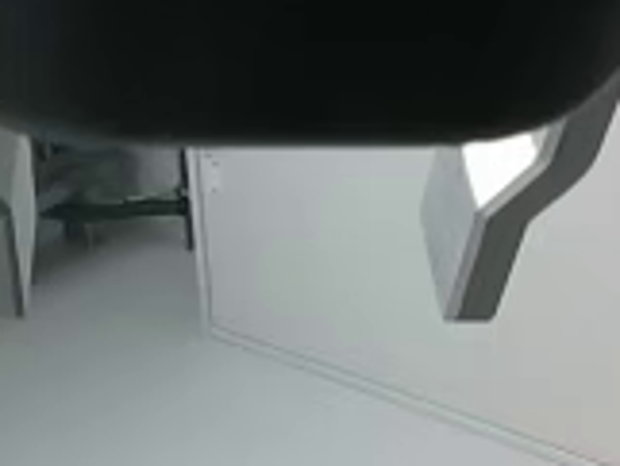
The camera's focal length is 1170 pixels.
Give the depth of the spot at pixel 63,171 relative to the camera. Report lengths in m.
2.162 m
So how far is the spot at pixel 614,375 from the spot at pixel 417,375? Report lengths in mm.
303 mm
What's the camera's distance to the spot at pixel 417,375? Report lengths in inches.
68.7 in
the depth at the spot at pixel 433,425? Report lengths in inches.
68.7 in
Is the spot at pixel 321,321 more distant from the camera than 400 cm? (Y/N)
N
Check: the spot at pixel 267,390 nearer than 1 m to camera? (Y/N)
N
